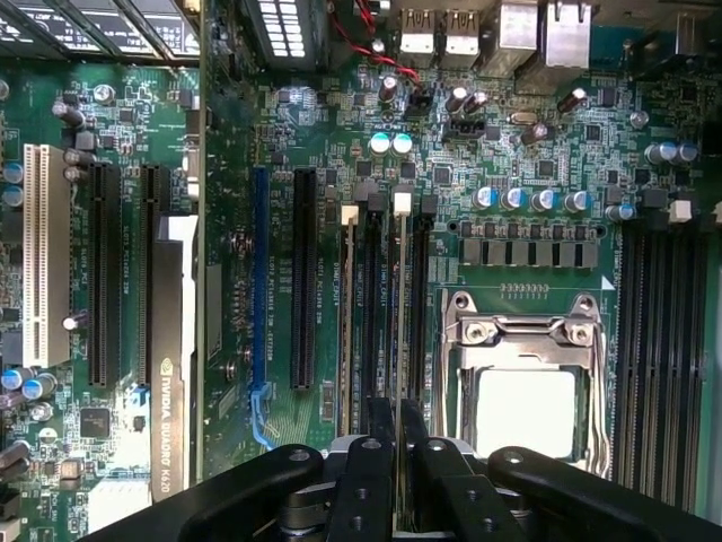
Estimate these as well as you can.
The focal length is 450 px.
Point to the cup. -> Can't see any cup.
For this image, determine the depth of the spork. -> Not found.
Calculate the distance from the green motherboard near x=530, y=124 to point x=86, y=154. -> Approximately 18.6 centimetres.
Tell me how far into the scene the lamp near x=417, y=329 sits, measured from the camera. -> Lamp not visible.
So how far away from us is point x=519, y=138 in this picture? -> Approximately 19.2 centimetres.
Give the pixel coordinates of a silver processor socket. -> x=524, y=390
